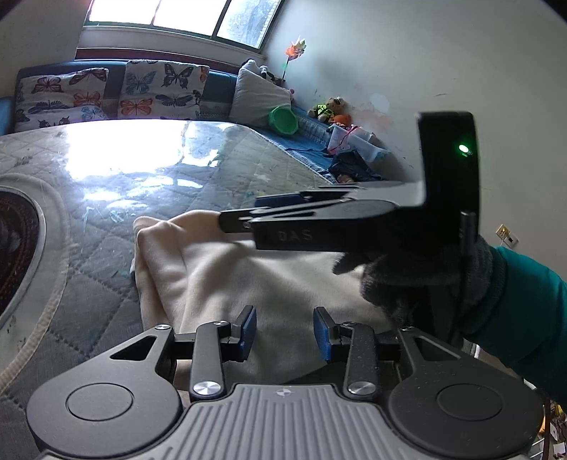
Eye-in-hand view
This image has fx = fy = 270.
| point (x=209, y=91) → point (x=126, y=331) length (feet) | 7 |
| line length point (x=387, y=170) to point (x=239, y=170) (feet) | 6 |
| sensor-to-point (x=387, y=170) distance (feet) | 7 |
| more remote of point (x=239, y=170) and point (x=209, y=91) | point (x=209, y=91) |
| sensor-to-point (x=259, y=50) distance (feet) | 9 |
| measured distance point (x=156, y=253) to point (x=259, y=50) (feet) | 11 |
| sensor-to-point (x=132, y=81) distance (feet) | 4 |
